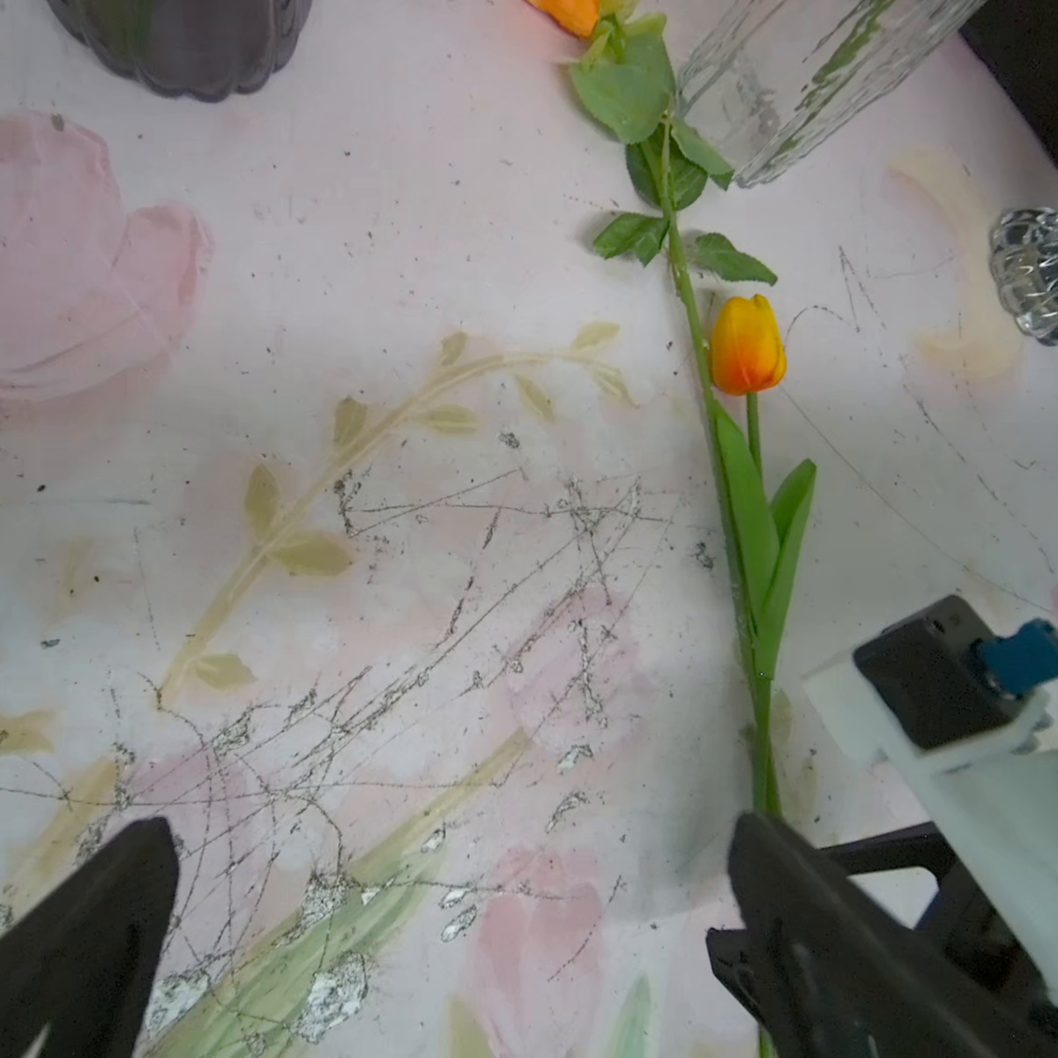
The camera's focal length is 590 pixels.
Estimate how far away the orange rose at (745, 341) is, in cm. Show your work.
True size ≈ 4.3 cm
Endpoints: (741, 298), (751, 392)
Size in pixels = √((751 − 741)² + (392 − 298)²) = 95 px
Distance = focal length × true size / size in pixels = 590 × 4.3 / 95 = 26.7 cm
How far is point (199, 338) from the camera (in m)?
0.226
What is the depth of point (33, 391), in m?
0.205
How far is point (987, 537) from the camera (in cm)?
35.8
